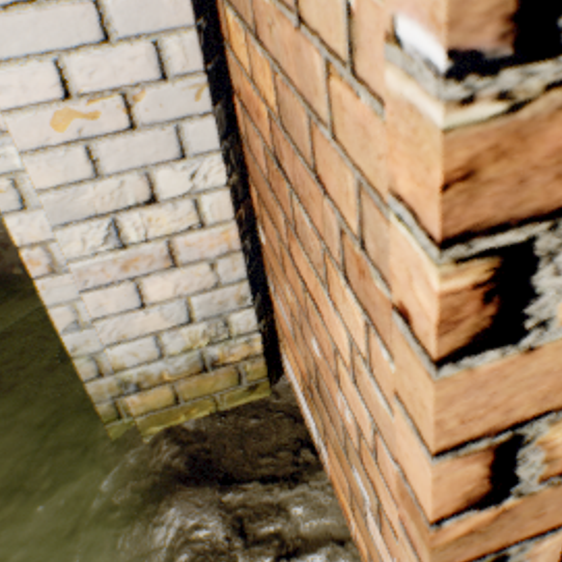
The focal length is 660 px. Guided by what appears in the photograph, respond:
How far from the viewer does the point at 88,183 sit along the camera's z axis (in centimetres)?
131

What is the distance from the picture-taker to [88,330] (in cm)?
161

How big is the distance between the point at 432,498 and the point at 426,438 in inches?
3.1

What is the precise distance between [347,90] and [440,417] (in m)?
0.31

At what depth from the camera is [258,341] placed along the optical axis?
65.4 inches

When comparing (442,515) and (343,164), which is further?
(343,164)

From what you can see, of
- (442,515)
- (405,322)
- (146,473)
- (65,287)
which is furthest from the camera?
(146,473)

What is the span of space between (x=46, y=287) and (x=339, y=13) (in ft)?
3.66

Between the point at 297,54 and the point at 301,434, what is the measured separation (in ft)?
3.65

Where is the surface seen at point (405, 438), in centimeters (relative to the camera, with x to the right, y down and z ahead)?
(12, 15, 64)

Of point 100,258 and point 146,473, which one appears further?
point 146,473

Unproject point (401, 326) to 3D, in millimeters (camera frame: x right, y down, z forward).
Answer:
(103, 39, 548)

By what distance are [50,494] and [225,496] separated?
594mm

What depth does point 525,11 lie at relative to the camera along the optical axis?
341mm

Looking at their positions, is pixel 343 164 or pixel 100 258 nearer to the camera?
pixel 343 164

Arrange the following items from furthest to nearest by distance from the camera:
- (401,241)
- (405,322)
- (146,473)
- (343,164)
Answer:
(146,473), (343,164), (405,322), (401,241)

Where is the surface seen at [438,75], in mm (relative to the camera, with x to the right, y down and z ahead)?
(88, -111, 357)

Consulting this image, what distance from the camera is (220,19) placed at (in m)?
1.24

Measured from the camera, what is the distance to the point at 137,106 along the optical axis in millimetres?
1235

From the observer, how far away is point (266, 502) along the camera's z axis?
1.53 m

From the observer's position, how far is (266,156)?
1.17 m

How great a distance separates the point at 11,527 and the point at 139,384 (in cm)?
62

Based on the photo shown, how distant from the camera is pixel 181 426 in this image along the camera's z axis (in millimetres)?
1747
